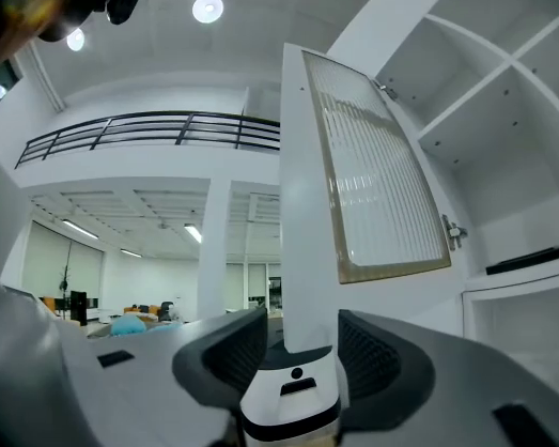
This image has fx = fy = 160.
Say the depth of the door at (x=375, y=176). 18 centimetres
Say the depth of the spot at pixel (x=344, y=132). 20 centimetres
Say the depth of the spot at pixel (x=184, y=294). 421 centimetres
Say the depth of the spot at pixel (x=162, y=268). 430 centimetres
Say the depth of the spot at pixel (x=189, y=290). 429 centimetres
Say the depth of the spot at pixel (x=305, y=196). 14 centimetres
